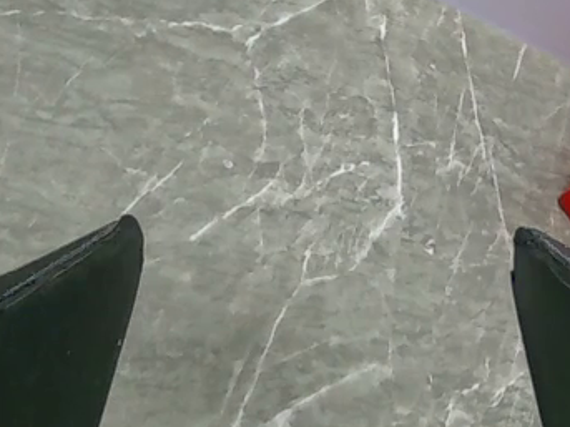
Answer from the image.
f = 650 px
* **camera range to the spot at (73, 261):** 121 millimetres
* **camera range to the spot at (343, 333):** 462 millimetres
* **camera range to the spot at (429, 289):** 507 millimetres
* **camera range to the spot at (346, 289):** 476 millimetres
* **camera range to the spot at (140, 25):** 489 millimetres
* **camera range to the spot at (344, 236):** 493 millimetres
